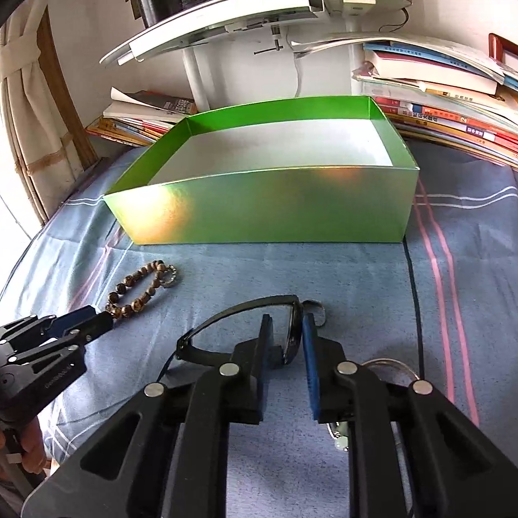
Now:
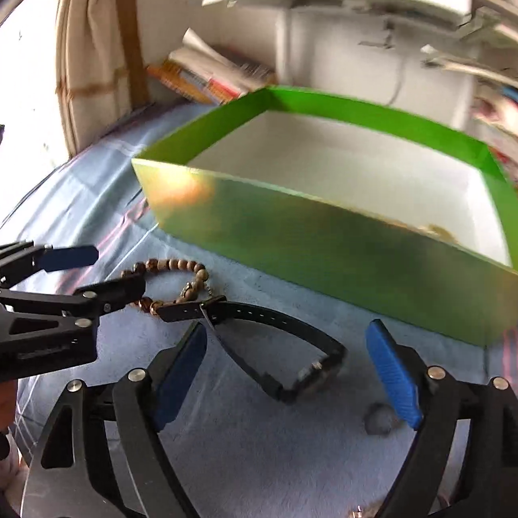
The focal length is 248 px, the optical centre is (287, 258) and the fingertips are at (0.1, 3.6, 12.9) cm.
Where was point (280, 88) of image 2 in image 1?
[198, 114]
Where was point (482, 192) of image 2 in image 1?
[375, 134]
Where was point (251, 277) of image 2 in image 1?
[205, 249]
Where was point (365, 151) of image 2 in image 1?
[276, 140]
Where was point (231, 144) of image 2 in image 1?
[171, 169]
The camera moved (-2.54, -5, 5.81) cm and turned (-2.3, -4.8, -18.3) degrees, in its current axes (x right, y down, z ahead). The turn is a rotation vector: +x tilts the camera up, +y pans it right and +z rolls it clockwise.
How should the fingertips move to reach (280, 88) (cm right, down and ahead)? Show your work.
Same point in image 1: (198, 114)
Lens distortion: too large to triangulate
Estimated depth ≈ 24.2 cm
Right of the camera ≈ -0.9 cm
Down from the camera ≈ -20.1 cm
From the fingertips = (right, down, depth) - fingertips = (-0.9, -20.1, 24.2) - (0.1, 3.6, 12.9) = (-1.0, -23.7, 11.3) cm
Between the fingers? no
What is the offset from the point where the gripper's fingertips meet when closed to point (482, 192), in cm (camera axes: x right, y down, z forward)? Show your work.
Same point in image 1: (375, 134)
Lens distortion: too large to triangulate
Estimated depth ≈ 19.1 cm
Right of the camera ≈ 20.1 cm
Down from the camera ≈ -6.8 cm
From the fingertips = (right, down, depth) - fingertips = (20.1, -6.8, 19.1) - (0.1, 3.6, 12.9) = (20.0, -10.4, 6.2) cm
Between the fingers? no
